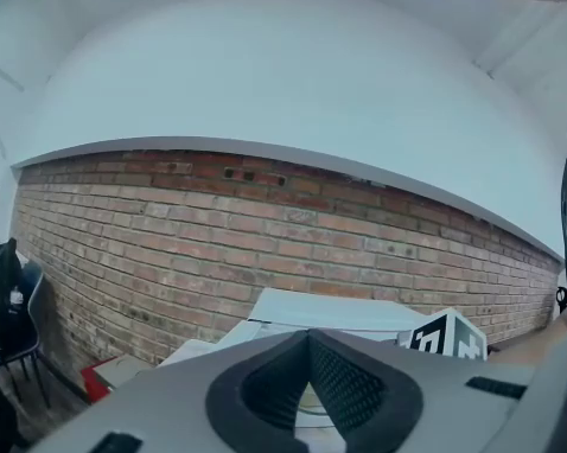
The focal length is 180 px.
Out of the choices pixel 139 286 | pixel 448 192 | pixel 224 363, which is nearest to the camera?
pixel 224 363

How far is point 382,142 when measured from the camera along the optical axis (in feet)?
1.72

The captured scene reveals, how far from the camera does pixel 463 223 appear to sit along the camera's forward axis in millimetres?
623

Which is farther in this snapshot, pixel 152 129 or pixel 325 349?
pixel 152 129

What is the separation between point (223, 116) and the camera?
539mm

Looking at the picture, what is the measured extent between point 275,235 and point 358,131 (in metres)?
0.45

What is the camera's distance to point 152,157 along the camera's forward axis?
0.68 meters

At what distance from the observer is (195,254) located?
2.009 feet

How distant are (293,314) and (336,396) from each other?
270 millimetres

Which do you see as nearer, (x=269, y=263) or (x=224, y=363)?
(x=224, y=363)

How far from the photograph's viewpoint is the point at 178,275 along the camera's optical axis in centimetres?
60.1

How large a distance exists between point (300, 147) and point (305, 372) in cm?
54.0

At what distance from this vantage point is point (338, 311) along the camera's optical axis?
37.3 cm

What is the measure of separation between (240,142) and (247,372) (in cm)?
59.1

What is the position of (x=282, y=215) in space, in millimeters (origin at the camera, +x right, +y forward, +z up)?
(-2, 632, 40)

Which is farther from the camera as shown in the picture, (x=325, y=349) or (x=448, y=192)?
(x=448, y=192)

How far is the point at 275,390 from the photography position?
66 mm

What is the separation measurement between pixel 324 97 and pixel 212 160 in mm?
465

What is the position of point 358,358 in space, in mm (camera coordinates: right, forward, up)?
(33, 63, -59)

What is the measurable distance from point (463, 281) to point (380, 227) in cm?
53.8

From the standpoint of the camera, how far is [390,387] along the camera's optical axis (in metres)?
0.04

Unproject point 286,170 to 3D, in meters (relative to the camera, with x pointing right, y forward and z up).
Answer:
(0.009, 0.658, 0.210)

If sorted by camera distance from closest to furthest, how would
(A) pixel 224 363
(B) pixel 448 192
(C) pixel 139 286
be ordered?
(A) pixel 224 363, (B) pixel 448 192, (C) pixel 139 286
